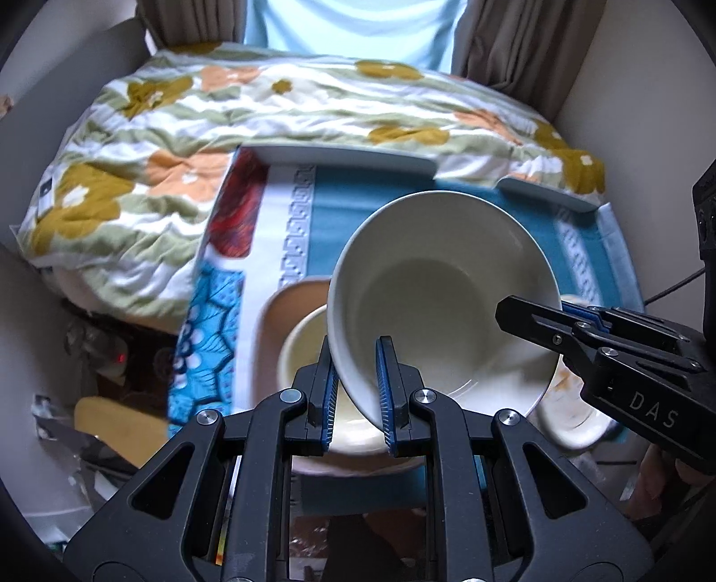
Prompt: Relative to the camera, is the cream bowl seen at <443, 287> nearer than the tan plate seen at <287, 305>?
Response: yes

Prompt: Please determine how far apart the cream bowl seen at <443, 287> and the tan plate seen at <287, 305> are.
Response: approx. 4.6 inches

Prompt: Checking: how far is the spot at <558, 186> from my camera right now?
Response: approx. 27.5 inches

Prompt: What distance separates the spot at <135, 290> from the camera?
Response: approx. 15.9 inches

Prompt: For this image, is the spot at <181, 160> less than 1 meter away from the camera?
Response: yes

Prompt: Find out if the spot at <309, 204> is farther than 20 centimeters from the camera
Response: yes

